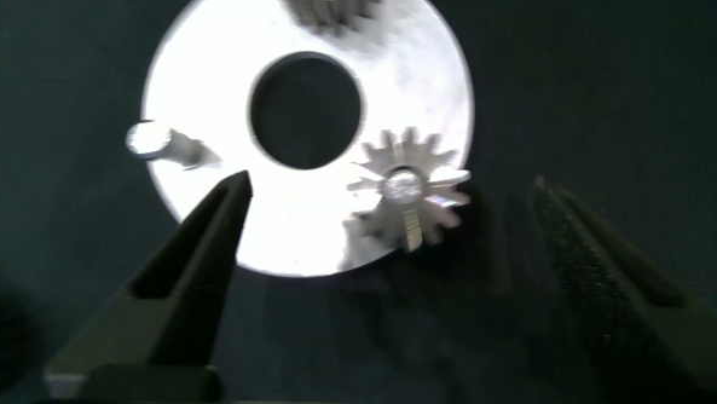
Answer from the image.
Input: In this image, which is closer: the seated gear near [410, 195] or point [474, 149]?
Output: The seated gear near [410, 195]
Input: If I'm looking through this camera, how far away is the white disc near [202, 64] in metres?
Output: About 0.164 m
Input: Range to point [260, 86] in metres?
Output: About 0.168 m
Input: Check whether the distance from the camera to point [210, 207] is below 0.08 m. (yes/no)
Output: No
